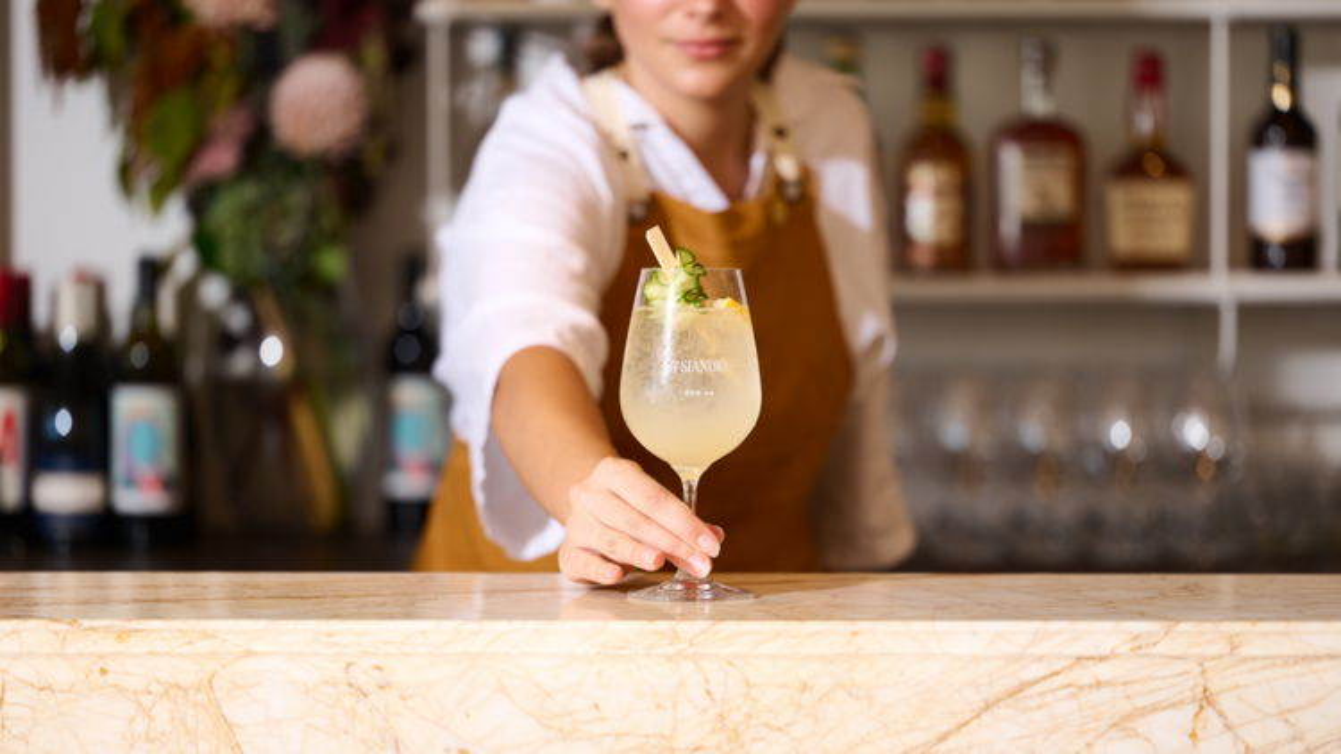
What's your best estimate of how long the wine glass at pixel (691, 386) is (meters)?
approximately 0.22 m
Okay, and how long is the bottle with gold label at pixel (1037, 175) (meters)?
approximately 0.26 m
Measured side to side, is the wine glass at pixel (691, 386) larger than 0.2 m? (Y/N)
N
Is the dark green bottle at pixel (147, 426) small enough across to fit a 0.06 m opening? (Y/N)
N
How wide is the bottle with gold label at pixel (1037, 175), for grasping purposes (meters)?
approximately 0.11 m
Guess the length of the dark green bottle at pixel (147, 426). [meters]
approximately 0.33 m
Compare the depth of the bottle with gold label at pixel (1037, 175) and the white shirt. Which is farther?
the bottle with gold label
